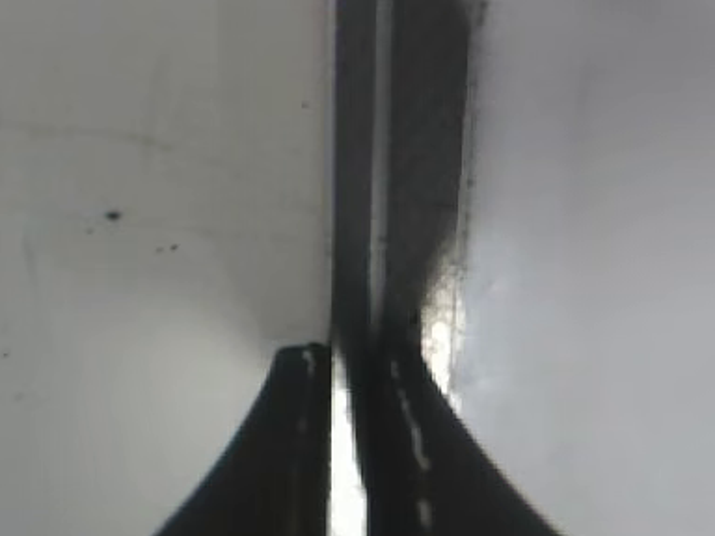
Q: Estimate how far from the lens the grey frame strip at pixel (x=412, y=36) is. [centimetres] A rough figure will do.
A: 10 centimetres
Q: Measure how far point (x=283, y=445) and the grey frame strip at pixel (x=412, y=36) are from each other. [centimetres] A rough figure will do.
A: 4 centimetres
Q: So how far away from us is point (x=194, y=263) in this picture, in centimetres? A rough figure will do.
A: 11 centimetres
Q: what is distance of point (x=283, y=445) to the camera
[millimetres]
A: 93 millimetres
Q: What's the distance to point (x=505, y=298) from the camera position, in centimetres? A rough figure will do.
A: 11 centimetres
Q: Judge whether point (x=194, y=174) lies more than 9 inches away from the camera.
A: no
